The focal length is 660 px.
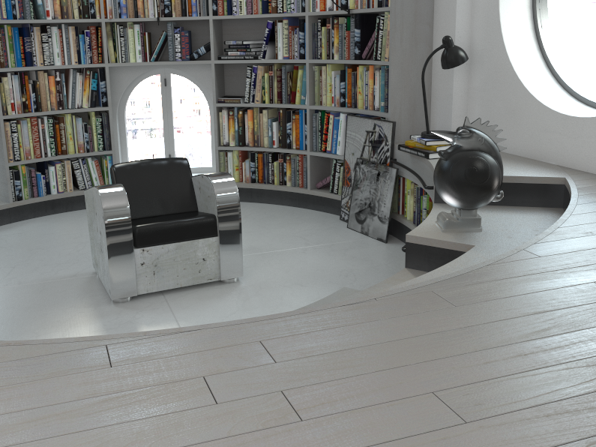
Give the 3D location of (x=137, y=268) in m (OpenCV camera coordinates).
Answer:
(-0.93, 0.26, 3.82)

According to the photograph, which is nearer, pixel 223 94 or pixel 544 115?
pixel 544 115

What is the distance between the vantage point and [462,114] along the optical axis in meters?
4.76

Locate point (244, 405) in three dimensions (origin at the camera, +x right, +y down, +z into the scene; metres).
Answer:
(-0.12, 0.40, 1.49)

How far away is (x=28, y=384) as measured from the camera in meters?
1.58

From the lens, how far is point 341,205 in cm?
543

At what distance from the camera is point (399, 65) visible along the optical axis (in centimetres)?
477

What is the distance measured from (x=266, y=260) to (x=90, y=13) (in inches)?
109

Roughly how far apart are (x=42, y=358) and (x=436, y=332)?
1.05m

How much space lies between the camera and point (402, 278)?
10.5 ft

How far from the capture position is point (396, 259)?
453cm

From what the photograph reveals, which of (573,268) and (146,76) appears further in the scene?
(146,76)

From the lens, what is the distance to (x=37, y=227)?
5368 mm

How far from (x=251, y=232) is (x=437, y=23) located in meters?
2.07

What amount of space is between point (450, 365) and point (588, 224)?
146 cm

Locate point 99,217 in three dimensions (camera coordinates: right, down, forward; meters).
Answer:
(-1.16, -0.03, 3.82)

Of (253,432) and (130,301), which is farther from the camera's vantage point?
(130,301)

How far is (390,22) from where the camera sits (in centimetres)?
469

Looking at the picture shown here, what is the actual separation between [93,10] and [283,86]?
1757 mm

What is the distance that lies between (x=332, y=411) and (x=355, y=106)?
4076 millimetres

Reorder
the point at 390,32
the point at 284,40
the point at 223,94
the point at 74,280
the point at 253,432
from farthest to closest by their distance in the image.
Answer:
the point at 223,94 → the point at 284,40 → the point at 390,32 → the point at 74,280 → the point at 253,432

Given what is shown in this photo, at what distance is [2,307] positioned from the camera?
3.78 metres

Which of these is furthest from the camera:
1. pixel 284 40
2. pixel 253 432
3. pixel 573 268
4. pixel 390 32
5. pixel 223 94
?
pixel 223 94
